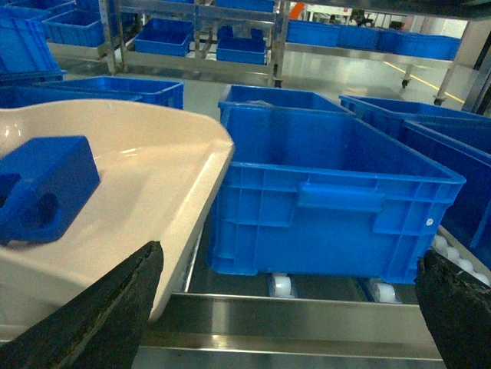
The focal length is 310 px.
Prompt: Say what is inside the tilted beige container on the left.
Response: A blue box-shaped object

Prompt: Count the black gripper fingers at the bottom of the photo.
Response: There are two black gripper fingers.

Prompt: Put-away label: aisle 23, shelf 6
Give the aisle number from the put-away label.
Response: The label says aisle 23.

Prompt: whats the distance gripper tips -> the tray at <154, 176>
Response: approximately 0.230 m

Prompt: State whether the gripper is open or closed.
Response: The gripper is open.

